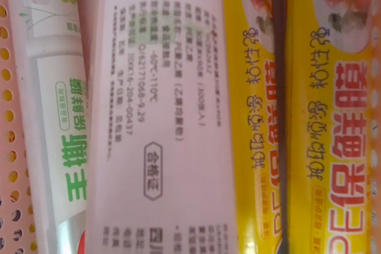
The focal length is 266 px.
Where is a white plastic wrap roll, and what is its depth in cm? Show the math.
Position in the image: (161, 105)
Opposite edges: (90, 136), (231, 136)
Apparent span = 231 − 90 = 141 px
True span ≈ 4.8 cm
Depth = focal length × true span ÷ apparent span = 266 × 4.8 ÷ 141 = 9.1 cm
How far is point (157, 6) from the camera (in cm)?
9.1
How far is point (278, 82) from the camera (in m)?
0.153
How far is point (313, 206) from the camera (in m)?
0.138
